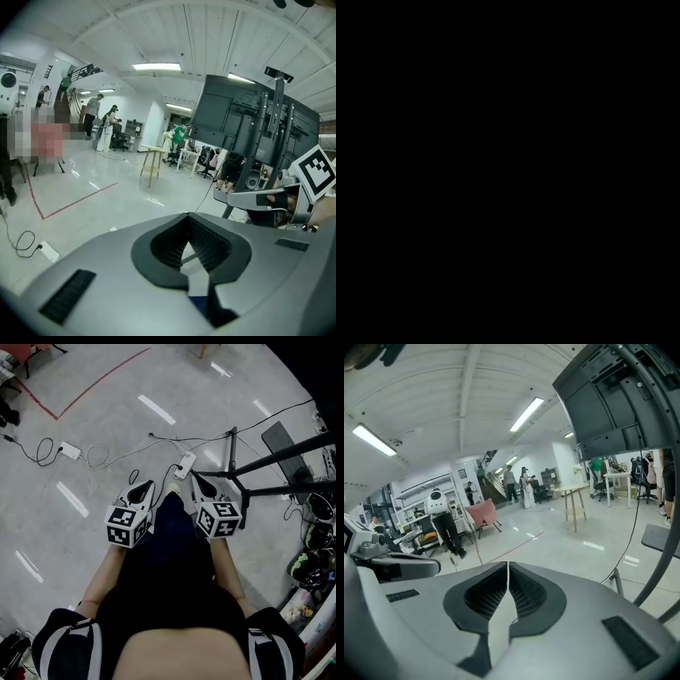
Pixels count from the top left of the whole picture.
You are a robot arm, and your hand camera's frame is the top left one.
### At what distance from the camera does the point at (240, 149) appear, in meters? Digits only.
0.59

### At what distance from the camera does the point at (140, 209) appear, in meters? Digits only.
1.24

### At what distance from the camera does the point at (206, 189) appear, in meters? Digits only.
2.41

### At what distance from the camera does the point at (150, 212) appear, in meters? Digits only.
1.22

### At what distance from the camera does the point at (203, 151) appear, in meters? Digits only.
3.73

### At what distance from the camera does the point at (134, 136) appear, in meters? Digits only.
3.92

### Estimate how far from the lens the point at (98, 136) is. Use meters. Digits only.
2.99

